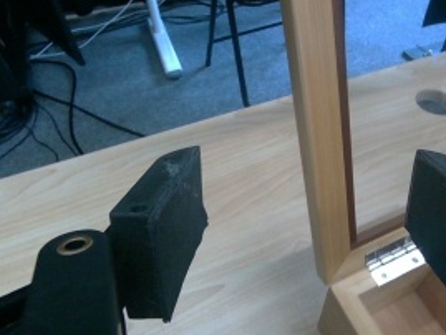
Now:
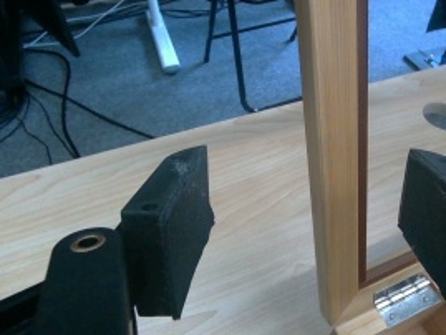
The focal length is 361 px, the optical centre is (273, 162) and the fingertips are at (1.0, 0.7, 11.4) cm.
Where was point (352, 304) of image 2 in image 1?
[345, 264]
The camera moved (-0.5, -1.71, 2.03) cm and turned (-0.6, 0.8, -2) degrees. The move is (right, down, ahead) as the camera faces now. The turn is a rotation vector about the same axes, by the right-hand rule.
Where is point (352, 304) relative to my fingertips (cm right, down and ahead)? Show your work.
Match in image 1: (345, 264)
Lens distortion: small
Without the rotation = (345, 264) rotated by (0.6, -0.8, 2) degrees = (336, 262)
Parallax in y = 262 - 304 = -42 px
Pixels from centre = 262 - 162 = 100 px
Depth = (focal length * move down - pixels from centre * move ahead) / parallax = (361 * (-1.71) - 100 * 2.03) / (-42) = (-617.31 - 203) / (-42) = -820.31 / (-42) = 19.5 cm
Right of the camera = (x - centre x) * depth / focal length = (352 - 273) * 19.5 / 361 = 4.3 cm
Down from the camera = (y - centre y) * depth / focal length = (304 - 162) * 19.5 / 361 = 7.7 cm
Offset = (right, down, depth) - fingertips = (4.3, 7.7, 19.5) - (1.0, 0.7, 11.4) = (3.3, 7.0, 8.1) cm
Between the fingers? no
